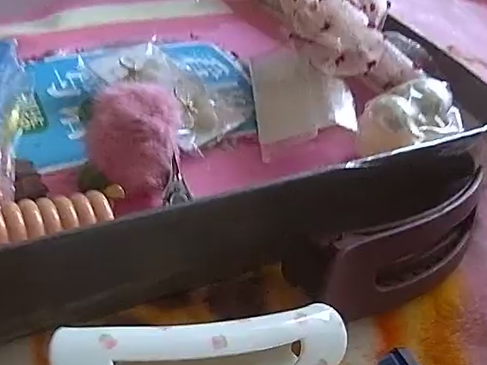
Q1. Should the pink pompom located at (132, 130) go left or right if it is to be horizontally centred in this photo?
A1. right

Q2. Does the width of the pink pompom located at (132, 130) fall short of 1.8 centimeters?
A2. Nope.

